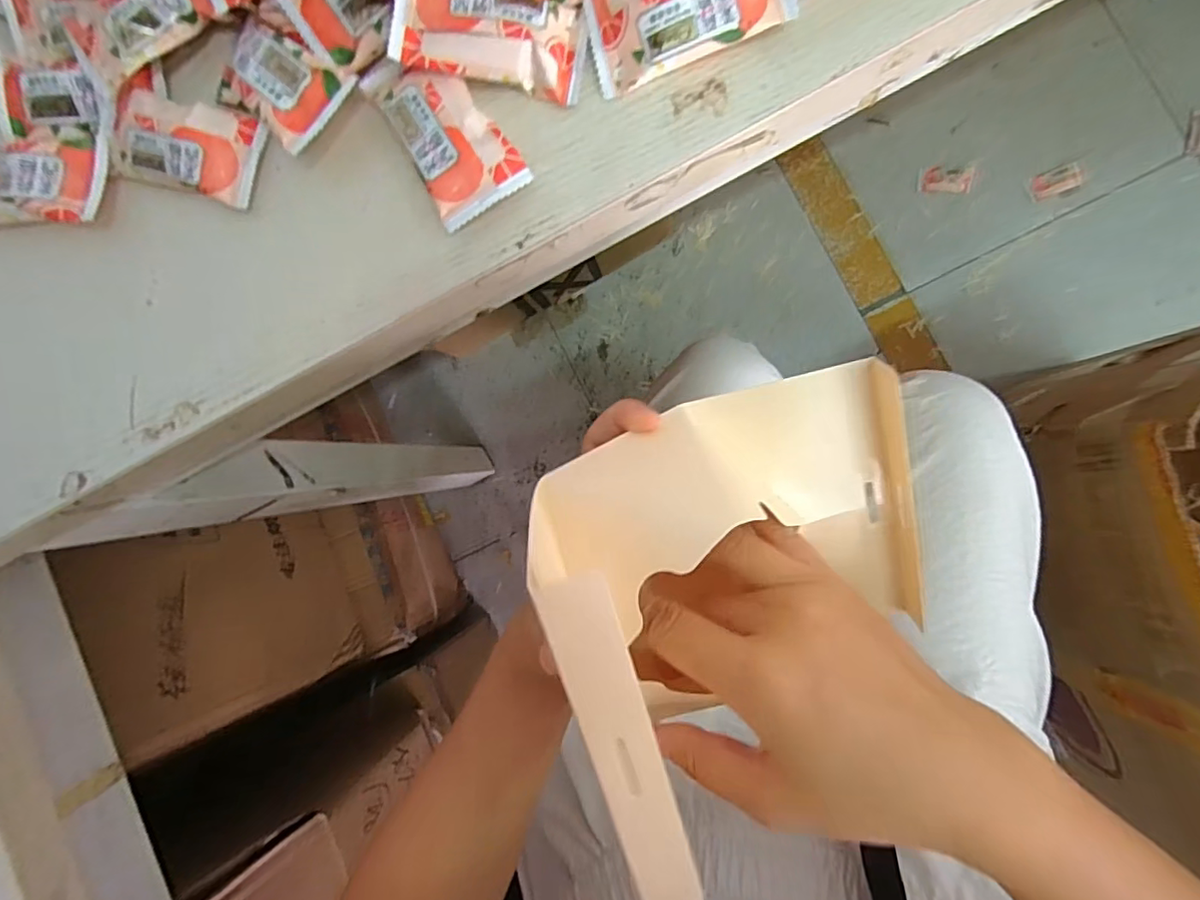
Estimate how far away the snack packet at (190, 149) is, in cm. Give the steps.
Edge pixels: (115, 129), (259, 166)
Physical size ≈ 6.4 cm
Apparent size = √((259 - 115)² + (166 - 129)²) = 149 px
Focal length ≈ 570 px
Depth = focal length · physical size / apparent size = 570 · 6.4 / 149 = 24.5 cm
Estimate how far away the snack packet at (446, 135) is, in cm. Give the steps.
Edge pixels: (381, 59), (477, 217)
Physical size ≈ 7.5 cm
Apparent size = √((477 - 381)² + (217 - 59)²) = 185 px
Depth = focal length · physical size / apparent size = 570 · 7.5 / 185 = 23.1 cm
